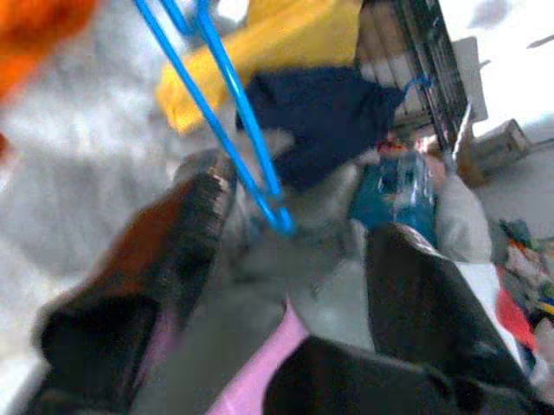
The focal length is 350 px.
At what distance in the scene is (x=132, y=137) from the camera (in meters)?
1.01

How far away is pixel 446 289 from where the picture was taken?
6.8cm

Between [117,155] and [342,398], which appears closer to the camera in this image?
[342,398]

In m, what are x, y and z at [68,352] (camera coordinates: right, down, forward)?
(-0.042, 0.030, 0.069)

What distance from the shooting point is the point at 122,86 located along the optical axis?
1021 millimetres

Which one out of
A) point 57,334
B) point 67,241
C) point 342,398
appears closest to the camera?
point 342,398

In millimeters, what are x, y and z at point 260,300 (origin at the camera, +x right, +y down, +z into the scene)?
(-40, 233, 839)

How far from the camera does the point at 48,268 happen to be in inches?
30.43

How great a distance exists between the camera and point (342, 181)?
3.596 feet

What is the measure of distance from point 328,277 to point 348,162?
0.965 feet

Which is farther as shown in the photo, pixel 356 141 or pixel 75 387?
pixel 356 141

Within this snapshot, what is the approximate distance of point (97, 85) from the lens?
0.95 metres

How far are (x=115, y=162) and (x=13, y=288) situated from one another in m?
0.39

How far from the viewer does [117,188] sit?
0.94 metres

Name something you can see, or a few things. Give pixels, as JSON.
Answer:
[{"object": "blue hanger", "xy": [240, 101]}]

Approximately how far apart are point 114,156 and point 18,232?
303 millimetres

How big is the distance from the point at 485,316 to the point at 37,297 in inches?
34.98

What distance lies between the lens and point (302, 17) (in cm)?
69.3
